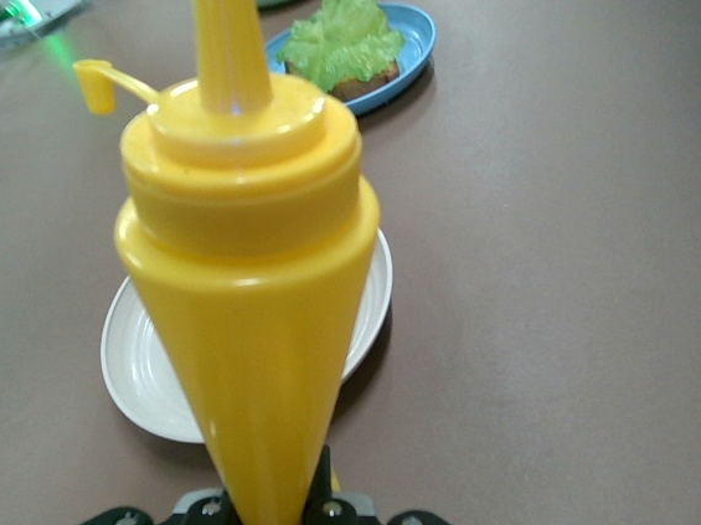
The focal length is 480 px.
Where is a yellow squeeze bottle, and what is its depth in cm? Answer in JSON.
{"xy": [243, 248], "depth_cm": 7.1}
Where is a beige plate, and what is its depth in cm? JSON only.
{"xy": [148, 374], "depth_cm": 30.6}
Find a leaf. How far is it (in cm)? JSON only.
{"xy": [340, 30], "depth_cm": 45.1}
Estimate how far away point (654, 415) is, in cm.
22.2
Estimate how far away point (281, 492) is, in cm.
11.0
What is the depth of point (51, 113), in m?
0.639
